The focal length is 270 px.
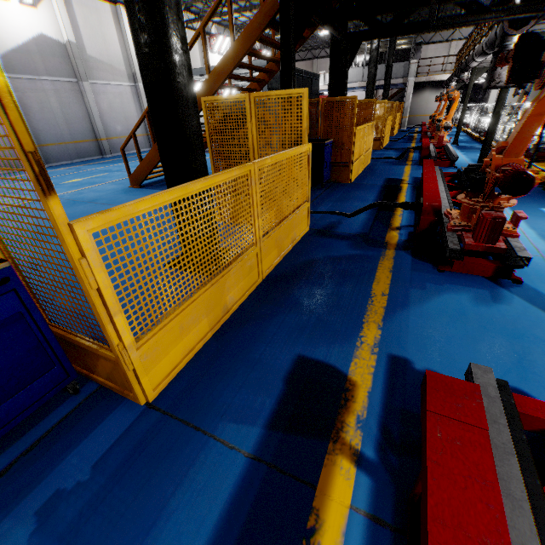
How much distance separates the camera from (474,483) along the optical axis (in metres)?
1.11

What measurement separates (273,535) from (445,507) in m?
0.93

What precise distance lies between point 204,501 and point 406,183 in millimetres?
8634

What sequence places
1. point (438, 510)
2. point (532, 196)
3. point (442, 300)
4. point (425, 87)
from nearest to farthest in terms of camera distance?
point (438, 510) < point (442, 300) < point (532, 196) < point (425, 87)

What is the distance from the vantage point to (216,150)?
5473mm

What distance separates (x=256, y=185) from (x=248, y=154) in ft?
8.58

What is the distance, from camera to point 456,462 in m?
1.18

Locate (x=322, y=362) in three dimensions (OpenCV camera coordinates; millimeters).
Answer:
(447, 807, 2447)

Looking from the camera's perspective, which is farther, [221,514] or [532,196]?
[532,196]

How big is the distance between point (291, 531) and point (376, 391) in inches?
43.6

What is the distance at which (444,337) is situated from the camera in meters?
2.64

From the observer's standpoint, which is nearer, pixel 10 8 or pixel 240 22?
pixel 10 8

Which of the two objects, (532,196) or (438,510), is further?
(532,196)

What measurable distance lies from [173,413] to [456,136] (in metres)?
18.4

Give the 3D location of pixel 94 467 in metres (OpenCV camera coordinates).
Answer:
(-1.17, 1.28, 1.79)

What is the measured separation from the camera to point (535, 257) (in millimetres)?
3891

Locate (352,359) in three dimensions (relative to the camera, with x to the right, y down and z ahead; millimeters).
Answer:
(718, 787, 2457)

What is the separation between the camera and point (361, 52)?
29.1 metres

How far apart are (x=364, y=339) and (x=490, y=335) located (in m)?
1.20

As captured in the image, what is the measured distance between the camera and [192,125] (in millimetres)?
3320

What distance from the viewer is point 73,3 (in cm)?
1462

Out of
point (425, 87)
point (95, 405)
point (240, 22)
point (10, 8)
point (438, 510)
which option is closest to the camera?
point (438, 510)

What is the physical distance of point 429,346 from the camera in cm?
255
